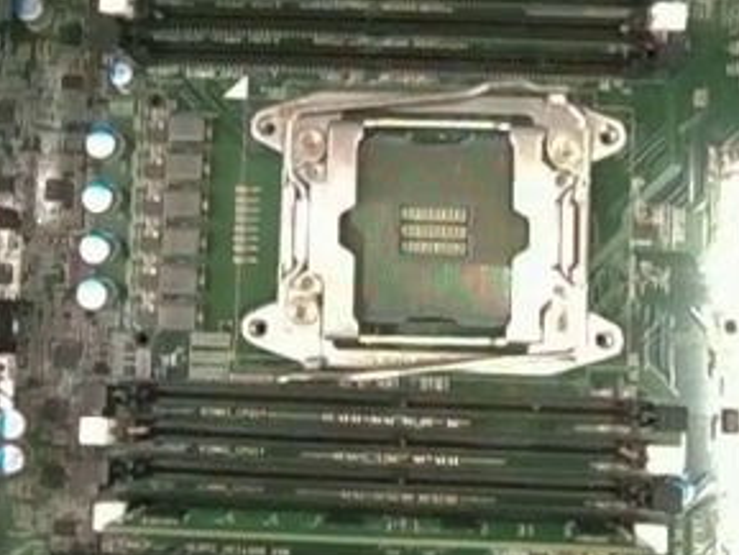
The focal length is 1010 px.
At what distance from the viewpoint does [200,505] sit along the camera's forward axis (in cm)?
28.1

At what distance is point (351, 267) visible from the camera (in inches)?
10.81

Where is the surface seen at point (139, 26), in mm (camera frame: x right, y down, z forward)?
(-64, -69, 276)

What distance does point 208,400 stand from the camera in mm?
281

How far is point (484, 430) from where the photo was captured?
277 millimetres

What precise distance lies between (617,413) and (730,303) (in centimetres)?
4.4

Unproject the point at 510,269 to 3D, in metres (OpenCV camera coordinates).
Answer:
(0.039, -0.002, 0.277)

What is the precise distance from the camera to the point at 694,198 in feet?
0.912

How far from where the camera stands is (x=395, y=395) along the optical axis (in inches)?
10.95

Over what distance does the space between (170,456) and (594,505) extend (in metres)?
0.116

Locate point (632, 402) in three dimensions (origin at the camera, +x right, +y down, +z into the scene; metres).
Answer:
(0.072, 0.034, 0.275)

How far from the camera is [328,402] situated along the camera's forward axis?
0.915 ft

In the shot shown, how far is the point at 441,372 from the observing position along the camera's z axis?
27.9cm

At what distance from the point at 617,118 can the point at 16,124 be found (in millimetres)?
171

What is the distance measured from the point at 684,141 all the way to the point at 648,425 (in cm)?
7.9

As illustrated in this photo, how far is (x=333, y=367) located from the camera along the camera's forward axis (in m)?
0.280

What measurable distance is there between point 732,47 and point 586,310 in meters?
0.085

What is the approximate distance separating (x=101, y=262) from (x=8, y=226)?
0.092 ft
